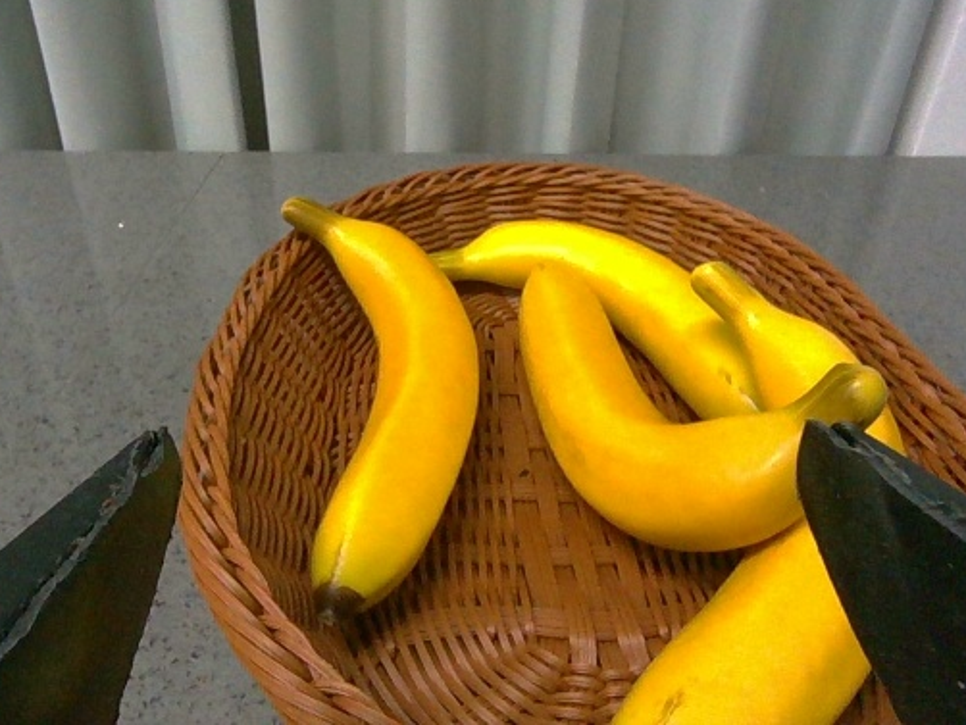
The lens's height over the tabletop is 22.9 centimetres.
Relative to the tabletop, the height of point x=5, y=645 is 17.0 centimetres.
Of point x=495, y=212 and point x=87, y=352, point x=495, y=212 is higher.
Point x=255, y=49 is 7.7 centimetres above the tabletop.
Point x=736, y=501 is 6.8 centimetres above the tabletop.
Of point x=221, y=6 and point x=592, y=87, point x=221, y=6 is higher.
